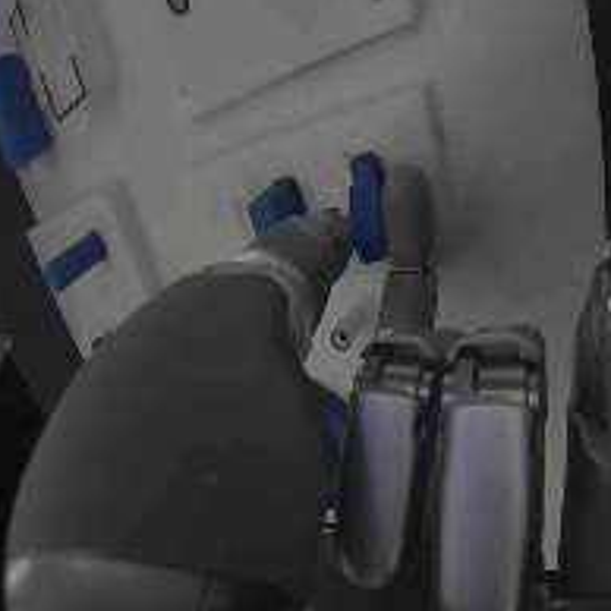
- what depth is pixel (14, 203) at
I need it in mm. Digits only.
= 347
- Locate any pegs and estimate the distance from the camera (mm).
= (366, 199), 131 mm
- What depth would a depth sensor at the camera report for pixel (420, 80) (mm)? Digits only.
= 127
